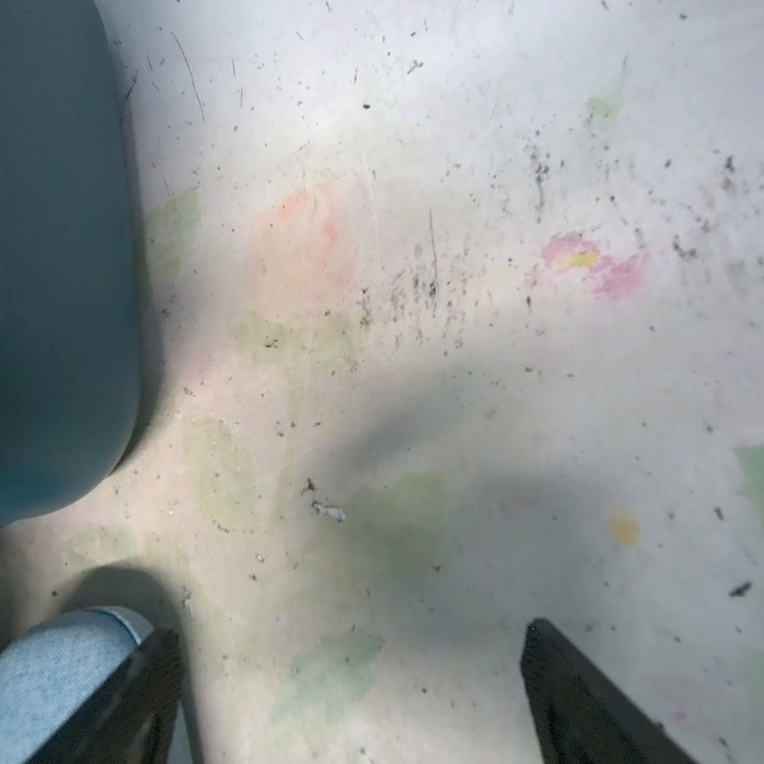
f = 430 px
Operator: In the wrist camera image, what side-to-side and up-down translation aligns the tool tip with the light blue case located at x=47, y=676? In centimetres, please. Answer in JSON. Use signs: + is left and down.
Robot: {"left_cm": 8.5, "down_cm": 3.7}
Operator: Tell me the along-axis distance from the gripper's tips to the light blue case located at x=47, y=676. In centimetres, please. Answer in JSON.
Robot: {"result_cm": 1.4}
